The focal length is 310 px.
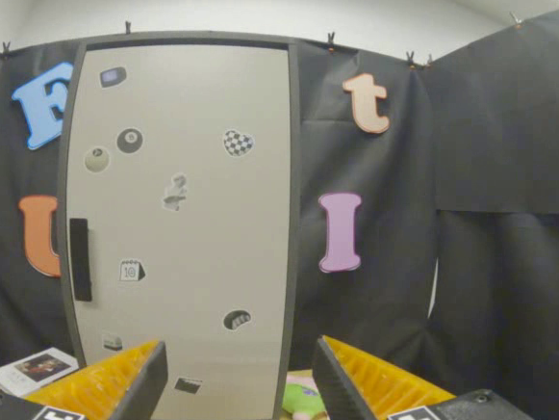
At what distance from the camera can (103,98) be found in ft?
1.290

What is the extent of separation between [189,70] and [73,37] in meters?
1.124

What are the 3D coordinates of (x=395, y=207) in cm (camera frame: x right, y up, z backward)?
(46.5, 1.7, -119.9)

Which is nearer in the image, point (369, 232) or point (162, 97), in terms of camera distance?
point (162, 97)

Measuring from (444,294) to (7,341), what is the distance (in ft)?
5.920

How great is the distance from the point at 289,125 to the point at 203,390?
49.6cm

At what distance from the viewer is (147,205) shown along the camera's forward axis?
408 mm

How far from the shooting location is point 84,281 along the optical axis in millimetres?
383

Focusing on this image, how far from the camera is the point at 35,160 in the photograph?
2.915 feet

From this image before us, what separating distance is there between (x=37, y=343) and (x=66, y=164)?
3.406 feet

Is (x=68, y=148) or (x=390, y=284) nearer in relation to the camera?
(x=68, y=148)

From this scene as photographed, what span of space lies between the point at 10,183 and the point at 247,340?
1.101m

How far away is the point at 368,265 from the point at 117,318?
973 millimetres

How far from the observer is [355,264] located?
45.65 inches

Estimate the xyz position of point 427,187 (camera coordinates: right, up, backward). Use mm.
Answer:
(608, 113, -1189)

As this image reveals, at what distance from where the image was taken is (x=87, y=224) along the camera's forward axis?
0.386 metres

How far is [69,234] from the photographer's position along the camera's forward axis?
377 millimetres

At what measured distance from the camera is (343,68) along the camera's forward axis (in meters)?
1.176

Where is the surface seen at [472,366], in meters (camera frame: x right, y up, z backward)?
(0.721, -0.603, -0.830)

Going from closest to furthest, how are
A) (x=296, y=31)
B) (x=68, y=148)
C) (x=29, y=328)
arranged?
(x=68, y=148) → (x=29, y=328) → (x=296, y=31)

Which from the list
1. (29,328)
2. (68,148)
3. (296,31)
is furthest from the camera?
(296,31)

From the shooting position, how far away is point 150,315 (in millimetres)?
408

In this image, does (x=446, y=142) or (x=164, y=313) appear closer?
(x=164, y=313)
